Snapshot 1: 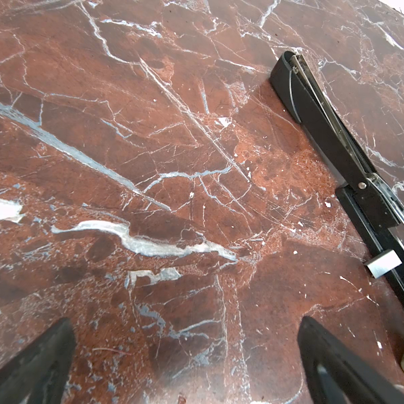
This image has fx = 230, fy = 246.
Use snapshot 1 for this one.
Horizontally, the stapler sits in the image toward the right.
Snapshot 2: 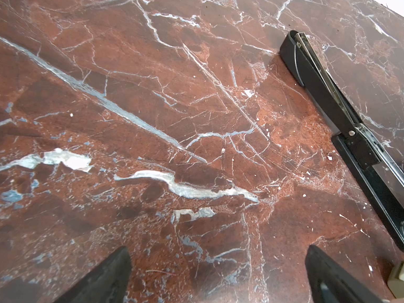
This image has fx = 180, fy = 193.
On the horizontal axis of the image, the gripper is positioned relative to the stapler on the left.
